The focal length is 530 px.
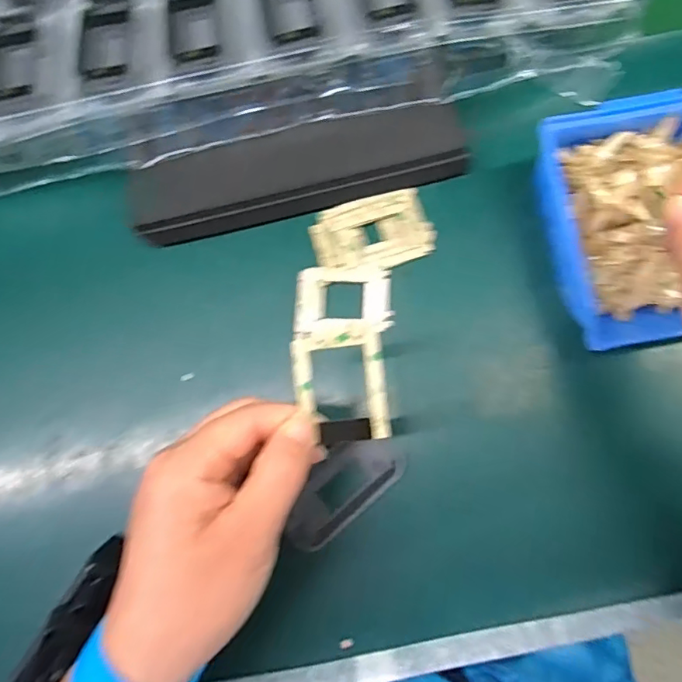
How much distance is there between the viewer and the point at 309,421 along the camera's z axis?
0.257 metres

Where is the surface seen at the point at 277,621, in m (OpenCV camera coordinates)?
(-0.030, 0.151, 0.333)

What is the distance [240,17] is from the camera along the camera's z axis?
320 mm

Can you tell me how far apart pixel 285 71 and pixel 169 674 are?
0.306 meters

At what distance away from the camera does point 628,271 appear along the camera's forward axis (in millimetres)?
289

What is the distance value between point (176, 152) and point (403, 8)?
6.85 inches

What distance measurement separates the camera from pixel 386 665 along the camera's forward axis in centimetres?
32.0

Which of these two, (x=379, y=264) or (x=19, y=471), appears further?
(x=19, y=471)

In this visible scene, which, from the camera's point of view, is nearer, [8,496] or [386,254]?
[386,254]

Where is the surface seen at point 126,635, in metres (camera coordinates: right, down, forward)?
(-0.076, 0.105, 0.229)

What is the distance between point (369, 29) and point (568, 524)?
331 millimetres

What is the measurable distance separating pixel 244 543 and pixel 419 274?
187mm

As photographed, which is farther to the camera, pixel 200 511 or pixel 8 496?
pixel 8 496

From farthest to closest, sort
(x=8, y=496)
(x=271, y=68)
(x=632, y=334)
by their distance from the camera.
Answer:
(x=8, y=496)
(x=271, y=68)
(x=632, y=334)

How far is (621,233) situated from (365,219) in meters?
0.159

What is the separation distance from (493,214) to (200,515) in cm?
24.1

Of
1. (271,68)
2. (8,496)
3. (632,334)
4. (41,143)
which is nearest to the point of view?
(632,334)

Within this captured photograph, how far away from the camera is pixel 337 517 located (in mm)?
330

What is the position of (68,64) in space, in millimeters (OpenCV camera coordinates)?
(-170, -179, 335)

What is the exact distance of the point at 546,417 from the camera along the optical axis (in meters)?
0.336

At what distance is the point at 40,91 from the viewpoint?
34.1 cm

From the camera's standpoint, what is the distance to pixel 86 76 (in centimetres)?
33.3

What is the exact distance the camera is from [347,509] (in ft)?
1.084
